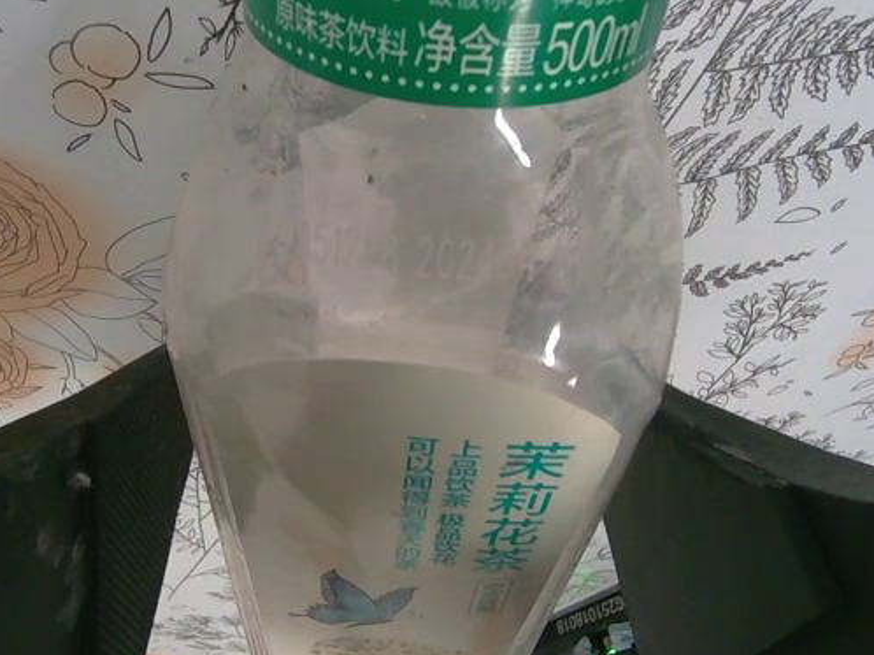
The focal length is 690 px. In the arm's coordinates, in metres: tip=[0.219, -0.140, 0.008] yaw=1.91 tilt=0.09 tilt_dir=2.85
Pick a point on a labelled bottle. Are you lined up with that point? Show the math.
Labelled bottle: at (423, 283)
Where the gripper would land: (385, 355)
Gap right in the picture: about 0.002 m
Gap up in the picture: about 0.074 m
Picture right, in the arm's axes = (cos(yaw), sin(yaw)) = (cos(1.91), sin(1.91)) = (-0.333, 0.943)
Picture up, in the arm's axes = (-sin(yaw), cos(yaw)) = (-0.943, -0.333)
Move = gap right * picture right + gap up * picture up = 0.002 * (-0.333, 0.943) + 0.074 * (-0.943, -0.333) = (-0.070, -0.023) m
New position = tip + move = (0.219, -0.140) + (-0.070, -0.023) = (0.149, -0.163) m
Distance to move = sqrt((-0.070)^2 + (-0.023)^2) = 0.074 m
Lined up (within 0.02 m)? 0.074 >= 0.02, so no
